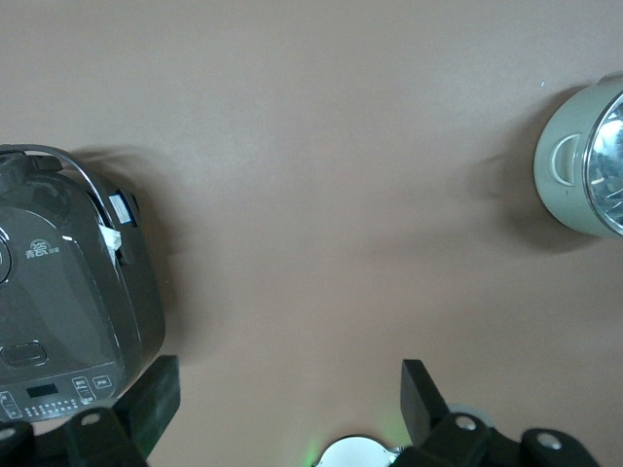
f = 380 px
Question: Checking: how far is point (505, 449) from my camera right now, in cm? Just the number.
Answer: 10.2

Question: Out of point (82, 409) and point (597, 346), which is closer in?
Answer: point (82, 409)

Question: What distance is point (486, 305) from the camera at, in cm? Just the number.
Answer: 68.5

Question: Say the depth of point (426, 307). In cm, please. Just the number.
Answer: 68.6

Question: Point (327, 32) is how far from the camera, in cm? Just the number.
Answer: 60.2

Question: At what distance from the camera does point (164, 245) appear, in cm? Just the number.
Answer: 66.5

